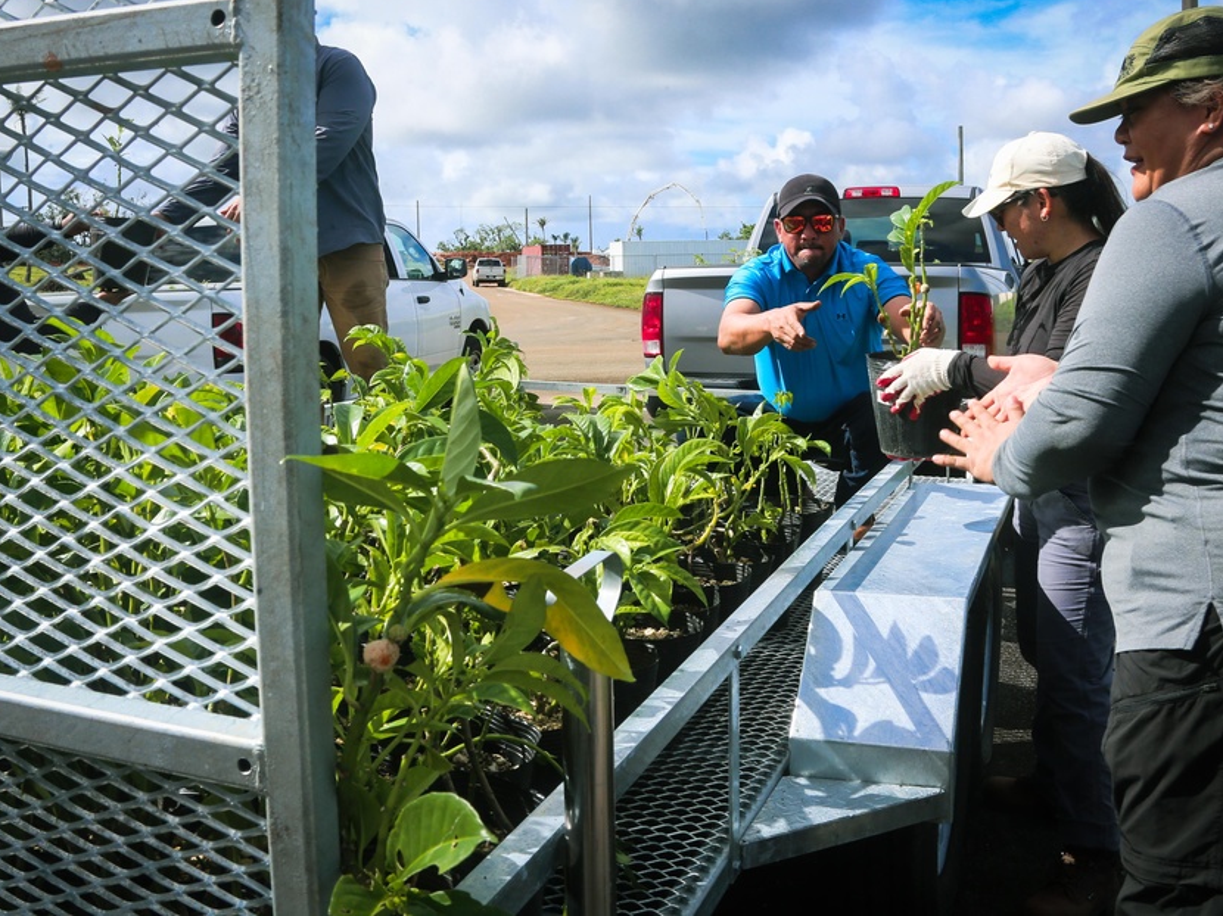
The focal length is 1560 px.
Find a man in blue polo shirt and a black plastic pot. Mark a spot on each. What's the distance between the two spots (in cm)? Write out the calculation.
Man in blue polo shirt: pixel (818, 329), depth ≈ 367.9 cm
Black plastic pot: pixel (902, 421), depth ≈ 300.3 cm
Offset in the image plane ≈ 23.7 cm
Depth offset = 367.9 - 300.3 = 67.6 cm
Distance = sqrt(offset in the image plane^2 + depth offset^2) = sqrt(23.7^2 + 67.6^2) = 71.6 cm
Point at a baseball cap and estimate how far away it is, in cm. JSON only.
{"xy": [1186, 55], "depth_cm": 211.8}
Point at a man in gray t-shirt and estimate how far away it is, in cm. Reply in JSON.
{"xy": [335, 201], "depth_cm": 384.5}
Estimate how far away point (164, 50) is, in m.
1.533
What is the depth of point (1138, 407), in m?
2.075
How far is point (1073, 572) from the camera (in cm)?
292.4
